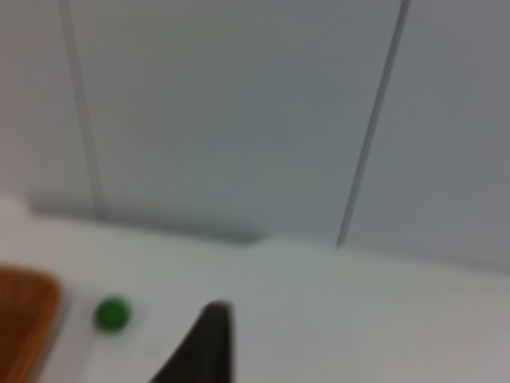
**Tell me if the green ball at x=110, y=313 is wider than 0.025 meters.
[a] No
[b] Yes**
b

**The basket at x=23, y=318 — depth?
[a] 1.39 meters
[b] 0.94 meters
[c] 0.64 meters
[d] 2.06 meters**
c

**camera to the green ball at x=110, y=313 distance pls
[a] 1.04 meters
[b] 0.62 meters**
b

